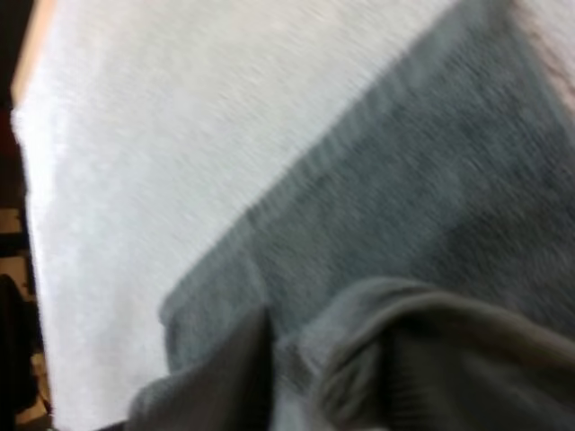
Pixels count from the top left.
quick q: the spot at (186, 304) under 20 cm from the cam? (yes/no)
no
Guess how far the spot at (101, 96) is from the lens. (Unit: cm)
43.2 cm or so.
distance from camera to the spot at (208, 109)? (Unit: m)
Roughly 0.302 m.
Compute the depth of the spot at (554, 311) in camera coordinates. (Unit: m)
About 0.155 m.
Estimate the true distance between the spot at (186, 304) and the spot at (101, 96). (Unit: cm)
Just about 19.7 cm.
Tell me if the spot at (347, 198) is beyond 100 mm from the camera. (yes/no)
yes
